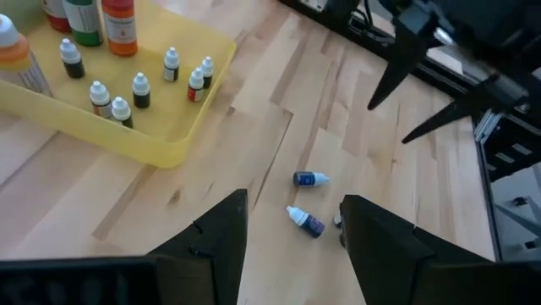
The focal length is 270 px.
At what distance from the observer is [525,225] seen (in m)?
1.647

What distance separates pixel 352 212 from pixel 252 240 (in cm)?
22.7

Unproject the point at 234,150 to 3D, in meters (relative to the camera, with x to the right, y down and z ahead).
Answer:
(-0.049, -0.006, 0.353)

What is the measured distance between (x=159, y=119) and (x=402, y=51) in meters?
0.277

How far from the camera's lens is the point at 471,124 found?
0.578 meters

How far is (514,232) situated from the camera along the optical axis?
1.699 m

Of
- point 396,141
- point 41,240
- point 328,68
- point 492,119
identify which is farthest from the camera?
point 492,119

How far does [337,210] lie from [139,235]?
234 millimetres

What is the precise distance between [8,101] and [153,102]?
0.136 meters

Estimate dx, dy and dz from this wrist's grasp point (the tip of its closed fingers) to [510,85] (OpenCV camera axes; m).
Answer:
(0.156, -0.067, 0.081)

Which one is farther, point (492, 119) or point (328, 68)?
point (492, 119)

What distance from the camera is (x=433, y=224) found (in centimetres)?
40.0

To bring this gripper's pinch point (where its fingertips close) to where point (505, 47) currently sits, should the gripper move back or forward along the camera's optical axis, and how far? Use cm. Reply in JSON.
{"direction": "forward", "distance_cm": 7.3}

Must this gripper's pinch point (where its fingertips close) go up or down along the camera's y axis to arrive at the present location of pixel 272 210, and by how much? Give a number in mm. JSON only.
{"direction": "down", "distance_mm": 47}

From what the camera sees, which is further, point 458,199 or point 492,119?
point 492,119

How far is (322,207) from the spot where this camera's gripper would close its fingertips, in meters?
0.254

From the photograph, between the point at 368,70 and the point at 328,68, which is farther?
the point at 368,70

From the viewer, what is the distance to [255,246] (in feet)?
0.982

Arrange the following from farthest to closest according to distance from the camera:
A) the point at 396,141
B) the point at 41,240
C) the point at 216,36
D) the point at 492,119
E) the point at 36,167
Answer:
1. the point at 492,119
2. the point at 396,141
3. the point at 216,36
4. the point at 36,167
5. the point at 41,240

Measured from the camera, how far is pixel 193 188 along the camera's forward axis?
12.19 inches

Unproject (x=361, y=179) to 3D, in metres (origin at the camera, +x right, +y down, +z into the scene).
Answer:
(0.129, 0.035, 0.399)

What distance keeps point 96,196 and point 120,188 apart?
22 millimetres

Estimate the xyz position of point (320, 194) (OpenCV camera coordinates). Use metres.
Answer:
(0.063, 0.052, 0.362)

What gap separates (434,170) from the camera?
0.462 meters

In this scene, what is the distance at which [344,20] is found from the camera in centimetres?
57.6

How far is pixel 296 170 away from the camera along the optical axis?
36.9cm
